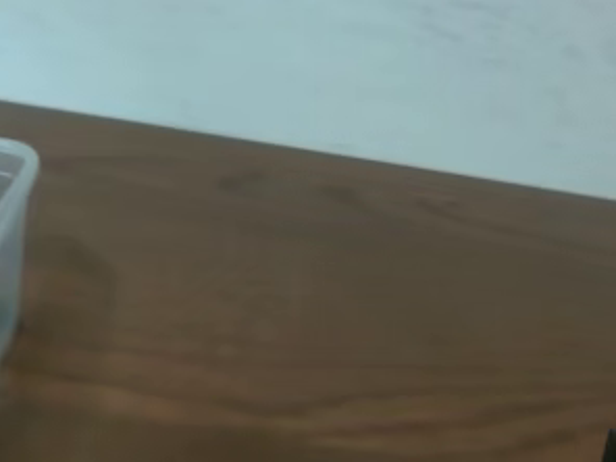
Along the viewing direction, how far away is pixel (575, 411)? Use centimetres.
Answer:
38.8 centimetres, roughly.
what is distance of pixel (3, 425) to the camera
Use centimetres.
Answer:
Around 29.5 centimetres.
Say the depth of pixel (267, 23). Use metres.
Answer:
Somewhere near 0.554 metres.
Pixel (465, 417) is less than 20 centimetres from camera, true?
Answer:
no
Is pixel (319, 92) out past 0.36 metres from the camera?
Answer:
yes
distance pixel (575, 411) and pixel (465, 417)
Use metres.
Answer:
Looks like 0.071 metres.
